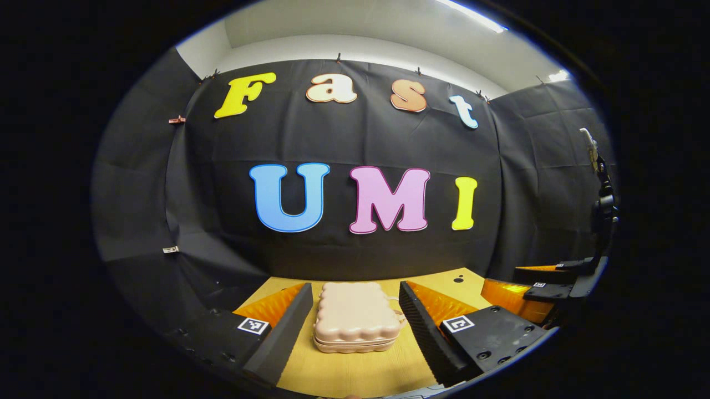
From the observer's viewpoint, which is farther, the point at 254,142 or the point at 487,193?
the point at 487,193

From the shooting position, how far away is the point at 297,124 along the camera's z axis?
64.6 centimetres

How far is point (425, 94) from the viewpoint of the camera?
2.513ft

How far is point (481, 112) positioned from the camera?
2.820 feet

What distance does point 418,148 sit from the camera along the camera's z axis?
0.752 meters

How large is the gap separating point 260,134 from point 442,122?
88.3cm

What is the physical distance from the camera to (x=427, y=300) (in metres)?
0.108

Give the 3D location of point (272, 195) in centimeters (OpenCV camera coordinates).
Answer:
(-34.3, -3.4, 65.3)

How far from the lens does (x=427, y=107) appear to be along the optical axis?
0.763 meters

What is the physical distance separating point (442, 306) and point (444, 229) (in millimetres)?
804

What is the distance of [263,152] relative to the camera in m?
0.624

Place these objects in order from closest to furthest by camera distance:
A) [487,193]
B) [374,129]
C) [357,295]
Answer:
[357,295] < [374,129] < [487,193]

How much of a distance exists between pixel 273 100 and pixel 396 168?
25.82 inches

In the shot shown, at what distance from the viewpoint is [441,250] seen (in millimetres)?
826

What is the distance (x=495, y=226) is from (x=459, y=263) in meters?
0.360

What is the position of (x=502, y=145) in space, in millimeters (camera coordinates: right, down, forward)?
(981, -450, 857)

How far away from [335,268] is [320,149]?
24.01 inches

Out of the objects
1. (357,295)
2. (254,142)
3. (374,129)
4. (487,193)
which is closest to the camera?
(357,295)

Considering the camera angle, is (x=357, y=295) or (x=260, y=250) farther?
(x=260, y=250)

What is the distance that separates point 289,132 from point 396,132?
459 mm

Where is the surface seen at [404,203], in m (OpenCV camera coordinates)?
(0.195, -0.002, 0.745)

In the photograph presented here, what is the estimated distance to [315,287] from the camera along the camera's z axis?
0.771 m

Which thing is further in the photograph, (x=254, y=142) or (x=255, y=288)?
(x=255, y=288)
